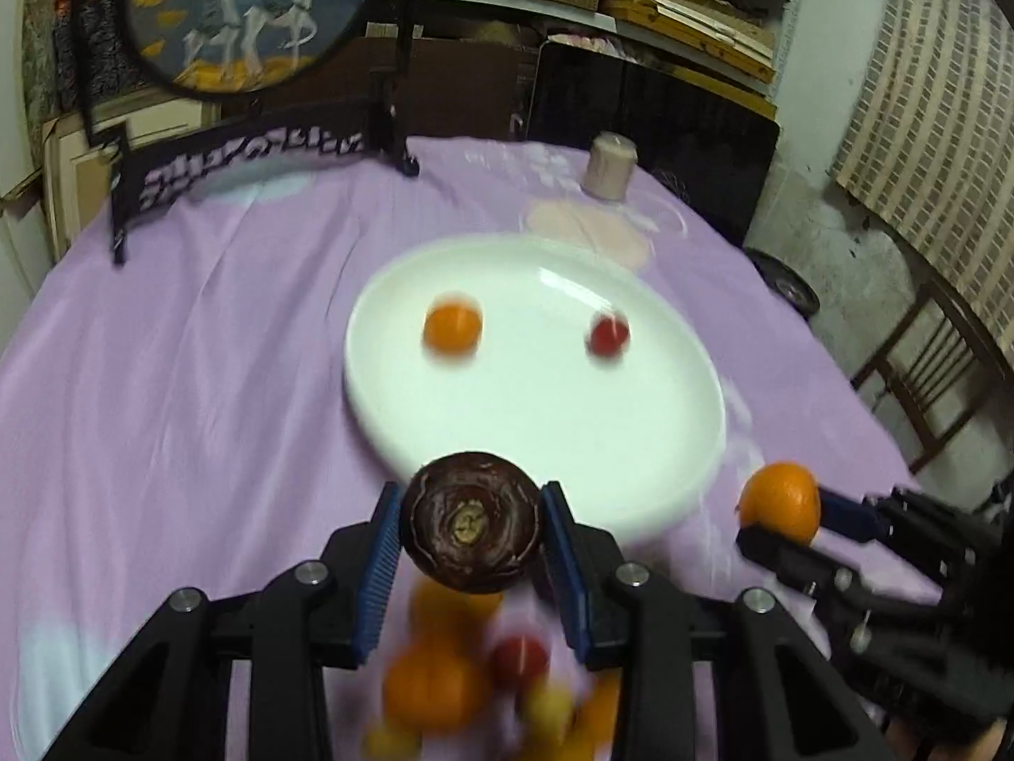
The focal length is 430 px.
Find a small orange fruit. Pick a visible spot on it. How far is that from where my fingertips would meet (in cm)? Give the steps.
Where the fingertips would meet: pixel (469, 494), depth ≈ 13.1 cm
Small orange fruit: pixel (451, 327), depth ≈ 27.3 cm
Forward = object depth - fingertip depth = 27.3 - 13.1 = 14.2 cm
Right of the fingertips ≈ -1.2 cm
Down from the fingertips ≈ -6.9 cm
Straight-line distance = √(forward² + right² + down²) = √(14.2² + (-1.2)² + (-6.9)²) = 15.8 cm
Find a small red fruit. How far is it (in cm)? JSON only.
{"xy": [608, 336], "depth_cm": 29.7}
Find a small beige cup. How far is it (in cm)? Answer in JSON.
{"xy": [609, 167], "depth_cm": 51.0}
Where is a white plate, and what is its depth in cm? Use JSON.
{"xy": [541, 428], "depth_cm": 26.2}
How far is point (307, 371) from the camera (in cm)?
26.1
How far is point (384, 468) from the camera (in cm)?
23.3
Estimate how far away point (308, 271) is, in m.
0.338
